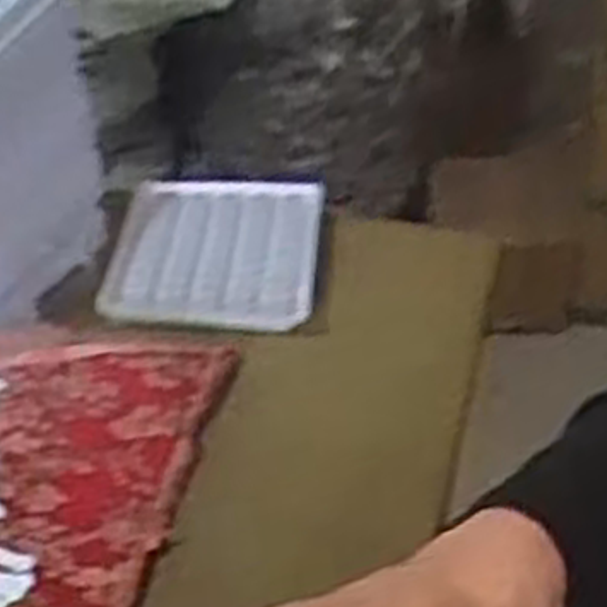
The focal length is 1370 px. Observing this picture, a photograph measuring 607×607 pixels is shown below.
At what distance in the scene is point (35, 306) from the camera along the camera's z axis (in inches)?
24.21

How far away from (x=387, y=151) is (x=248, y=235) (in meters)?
1.323

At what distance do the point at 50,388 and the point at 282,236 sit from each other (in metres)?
0.163

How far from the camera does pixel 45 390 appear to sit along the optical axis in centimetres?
55.8

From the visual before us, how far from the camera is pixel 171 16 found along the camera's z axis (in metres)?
1.746

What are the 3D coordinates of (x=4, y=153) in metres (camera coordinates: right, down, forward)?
(-0.128, -0.064, 0.589)

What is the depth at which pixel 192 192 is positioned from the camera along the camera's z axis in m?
0.715

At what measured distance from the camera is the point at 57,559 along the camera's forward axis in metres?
0.485

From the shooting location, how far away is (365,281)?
0.661 meters

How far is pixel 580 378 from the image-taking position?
195.5 cm

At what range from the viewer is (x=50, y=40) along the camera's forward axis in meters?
0.612

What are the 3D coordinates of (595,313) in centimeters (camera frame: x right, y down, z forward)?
(40.0, 1.6, 192.8)

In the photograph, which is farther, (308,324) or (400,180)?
(400,180)

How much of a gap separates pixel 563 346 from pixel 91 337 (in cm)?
138.5

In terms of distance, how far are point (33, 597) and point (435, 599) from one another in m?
0.203

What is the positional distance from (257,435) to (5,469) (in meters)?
0.117

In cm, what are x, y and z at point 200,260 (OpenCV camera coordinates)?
(-4.9, -2.0, 66.0)

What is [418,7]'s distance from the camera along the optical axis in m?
1.979
